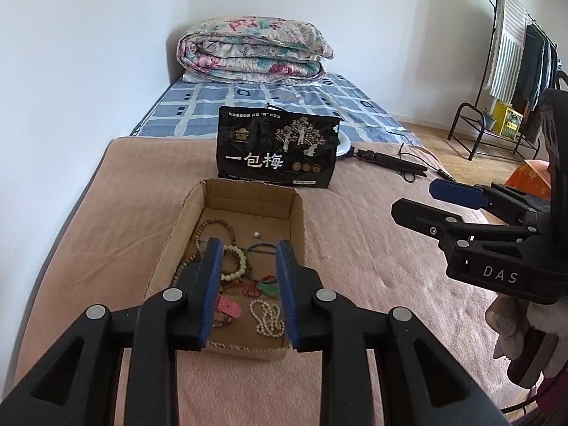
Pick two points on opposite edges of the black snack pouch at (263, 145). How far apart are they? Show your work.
Real span ≈ 23.3 cm
Edges: (217, 141), (335, 152)
Apparent span = √((335 - 217)² + (152 - 141)²) = 119 px
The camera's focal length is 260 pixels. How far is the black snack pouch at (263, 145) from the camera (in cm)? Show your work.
Depth = focal length · real span / apparent span = 260 · 23.3 / 119 = 50.9 cm
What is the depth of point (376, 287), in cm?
32.9
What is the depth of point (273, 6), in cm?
131.9
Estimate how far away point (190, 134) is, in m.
0.70
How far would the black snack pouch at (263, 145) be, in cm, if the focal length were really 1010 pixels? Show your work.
Depth = focal length · real span / apparent span = 1010 · 23.3 / 119 = 197.8 cm
